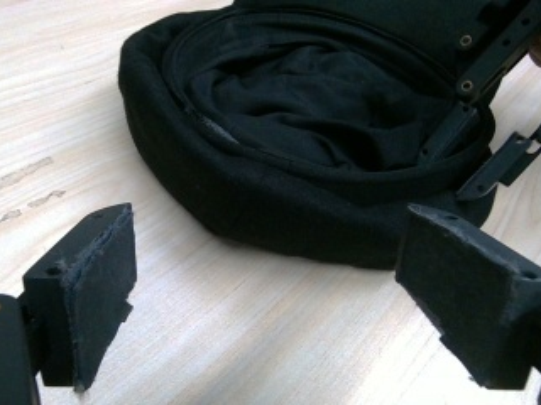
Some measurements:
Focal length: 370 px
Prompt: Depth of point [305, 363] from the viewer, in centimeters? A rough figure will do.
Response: Estimated at 16 centimeters.

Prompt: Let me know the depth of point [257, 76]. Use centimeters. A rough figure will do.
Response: Somewhere near 25 centimeters.

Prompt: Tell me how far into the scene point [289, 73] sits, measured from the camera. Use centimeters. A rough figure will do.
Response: Point [289, 73] sits about 25 centimeters away.

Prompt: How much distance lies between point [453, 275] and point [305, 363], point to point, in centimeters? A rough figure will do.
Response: About 10 centimeters, straight-line.

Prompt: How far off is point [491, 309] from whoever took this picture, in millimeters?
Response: Roughly 75 millimeters from the viewpoint.

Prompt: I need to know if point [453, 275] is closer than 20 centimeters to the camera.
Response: Yes

